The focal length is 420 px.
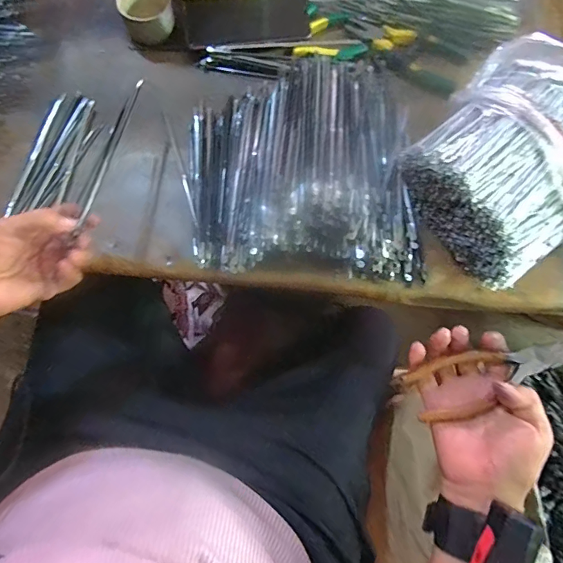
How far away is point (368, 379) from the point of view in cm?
61.0

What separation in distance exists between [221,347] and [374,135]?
0.681 meters

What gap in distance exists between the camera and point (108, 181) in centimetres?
47.4

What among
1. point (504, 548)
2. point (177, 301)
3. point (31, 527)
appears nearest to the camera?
point (504, 548)

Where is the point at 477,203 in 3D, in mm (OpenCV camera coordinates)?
(179, -74, 392)

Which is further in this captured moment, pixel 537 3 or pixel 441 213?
pixel 537 3

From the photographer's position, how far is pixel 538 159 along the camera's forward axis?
0.406 metres

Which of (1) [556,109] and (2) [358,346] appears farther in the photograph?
(2) [358,346]

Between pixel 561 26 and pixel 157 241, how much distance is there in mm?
1013

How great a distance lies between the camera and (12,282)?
0.341 m

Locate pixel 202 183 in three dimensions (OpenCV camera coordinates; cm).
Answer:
(-9.0, -11.2, 46.6)

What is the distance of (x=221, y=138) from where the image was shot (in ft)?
1.558

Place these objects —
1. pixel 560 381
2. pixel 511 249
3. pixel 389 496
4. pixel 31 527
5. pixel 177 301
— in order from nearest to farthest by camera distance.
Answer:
pixel 31 527
pixel 511 249
pixel 560 381
pixel 389 496
pixel 177 301

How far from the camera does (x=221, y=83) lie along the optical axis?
49.6 centimetres

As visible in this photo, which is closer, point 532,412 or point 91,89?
point 532,412

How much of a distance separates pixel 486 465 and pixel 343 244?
215 millimetres

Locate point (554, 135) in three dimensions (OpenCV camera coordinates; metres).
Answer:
(0.265, -0.144, 0.410)

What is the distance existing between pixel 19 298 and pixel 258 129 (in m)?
0.289

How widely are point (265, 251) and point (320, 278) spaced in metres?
0.070

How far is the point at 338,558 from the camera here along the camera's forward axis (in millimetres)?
450

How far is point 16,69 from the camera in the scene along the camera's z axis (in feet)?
1.569

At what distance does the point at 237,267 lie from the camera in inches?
17.02

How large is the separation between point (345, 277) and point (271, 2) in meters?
0.401
